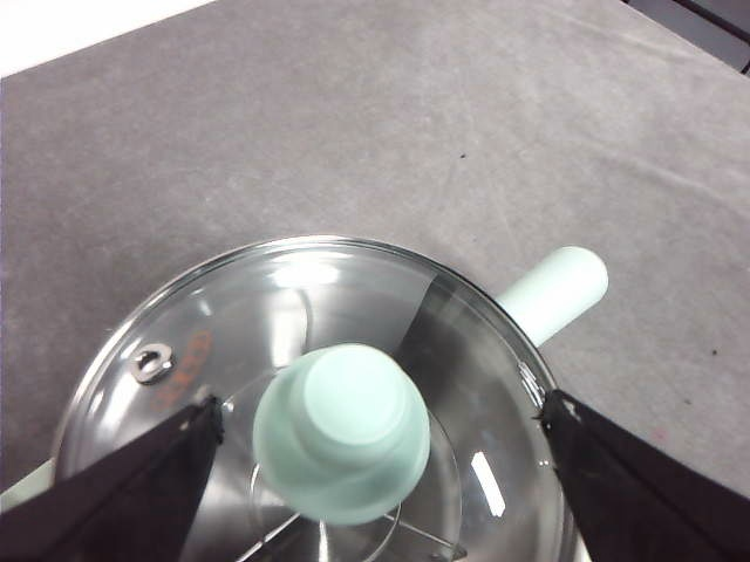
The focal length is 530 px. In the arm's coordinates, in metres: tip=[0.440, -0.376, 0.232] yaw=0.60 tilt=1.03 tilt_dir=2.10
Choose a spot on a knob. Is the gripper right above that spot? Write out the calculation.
Knob: at (341, 434)
Going straight down, the gripper lands at: (383, 425)
Offset right in the picture ≈ -0.010 m
Offset up in the picture ≈ -0.003 m
Picture right, in the arm's axes = (cos(yaw), sin(yaw)) = (cos(0.60), sin(0.60)) = (0.825, 0.565)
Picture up, in the arm's axes = (-sin(yaw), cos(yaw)) = (-0.565, 0.825)
Move = offset right × picture right + offset up × picture up = -0.010 × (0.825, 0.565) + (-0.003) × (-0.565, 0.825) = (-0.007, -0.008) m
Goal = tip + move = (0.440, -0.376) + (-0.007, -0.008) = (0.433, -0.384) m
Distance to move = √((-0.007)² + (-0.008)²) = 0.011 m
Lined up (within 0.02 m)? 0.011 < 0.02, so yes
